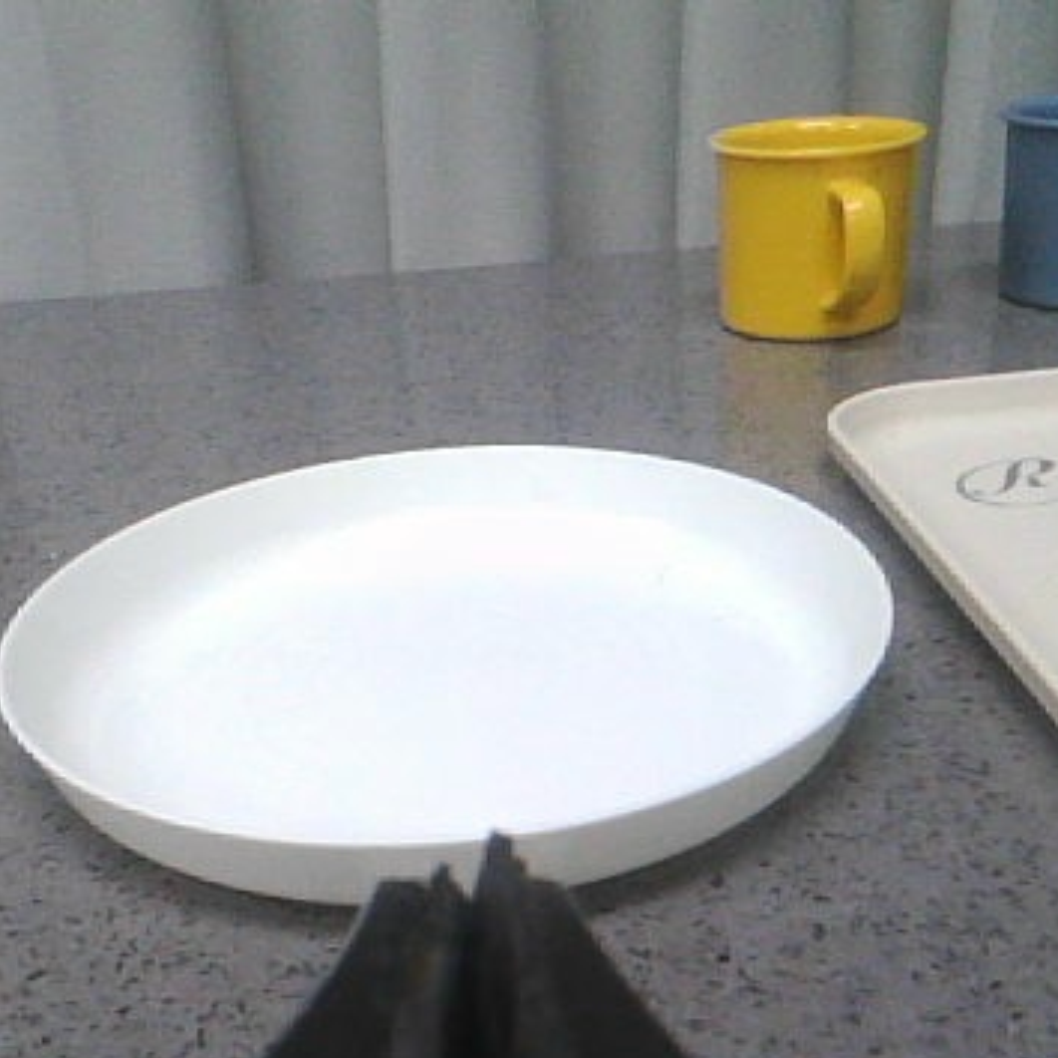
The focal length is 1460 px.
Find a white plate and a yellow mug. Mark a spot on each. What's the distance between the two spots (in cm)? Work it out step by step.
White plate: pixel (112, 673), depth ~ 32.7 cm
Yellow mug: pixel (820, 225), depth ~ 52.5 cm
Gap in the image plane ~ 25.7 cm
Depth gap = 52.5 - 32.7 = 19.8 cm
Distance = sqrt(gap in the image plane**2 + depth gap**2) = sqrt(25.7**2 + 19.8**2) = 32.4 cm
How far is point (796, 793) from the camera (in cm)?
27.4
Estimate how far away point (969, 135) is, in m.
0.701
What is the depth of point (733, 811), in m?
0.255
